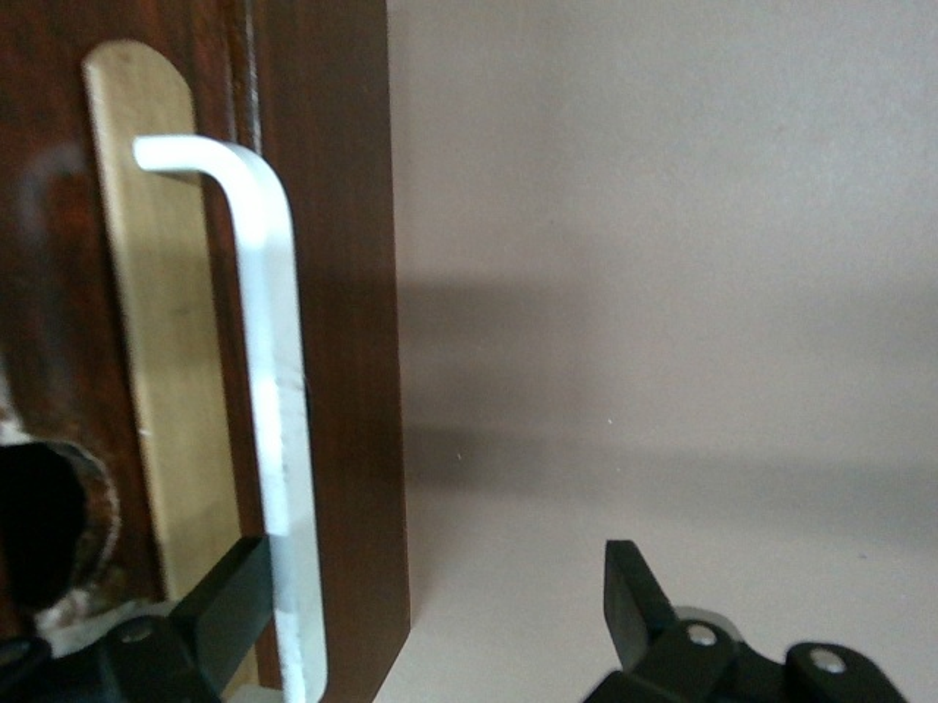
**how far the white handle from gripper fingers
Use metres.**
0.115 m.

